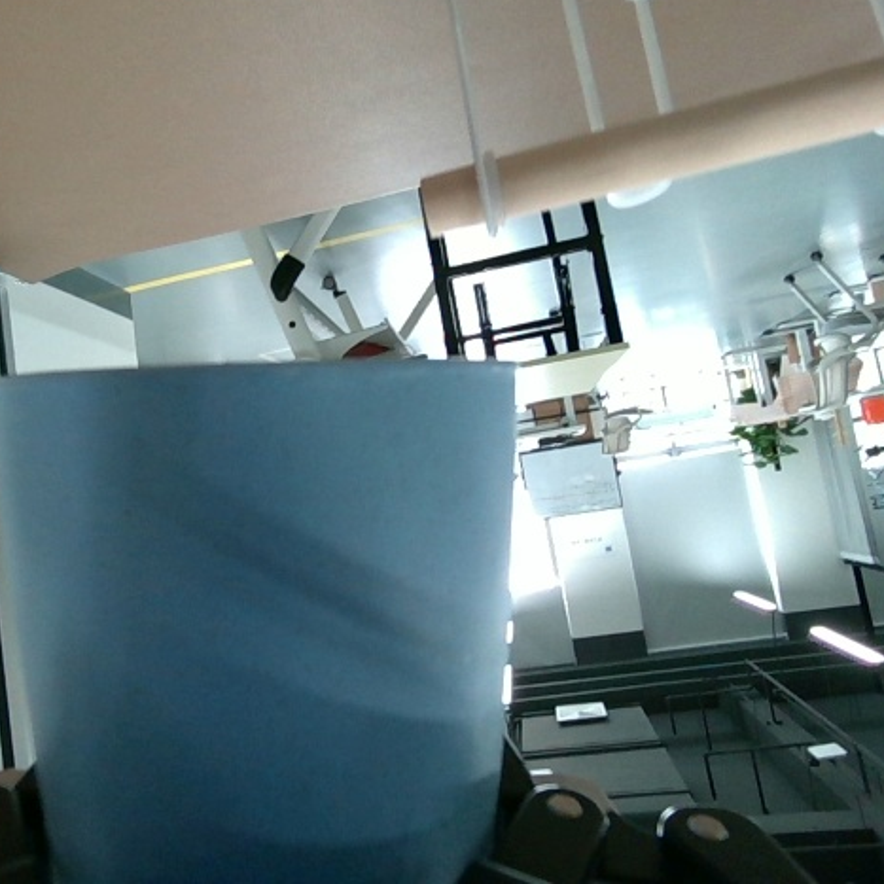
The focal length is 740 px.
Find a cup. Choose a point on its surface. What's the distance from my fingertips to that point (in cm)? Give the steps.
Where the fingertips would meet: pixel (294, 715), depth: about 16.4 cm
Cup: pixel (256, 621), depth: about 11.4 cm
Ahead = object depth - fingertip depth = 11.4 - 16.4 = -5.0 cm
Right of the fingertips: about -0.3 cm
Down from the fingertips: about -3.4 cm
Straight-line distance = sqrt(ahead^2 + right^2 + down^2) = sqrt((-5.0)^2 + (-0.3)^2 + (-3.4)^2) = 6.1 cm
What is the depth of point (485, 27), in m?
0.372
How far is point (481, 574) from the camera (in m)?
0.131
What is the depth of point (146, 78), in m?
0.370
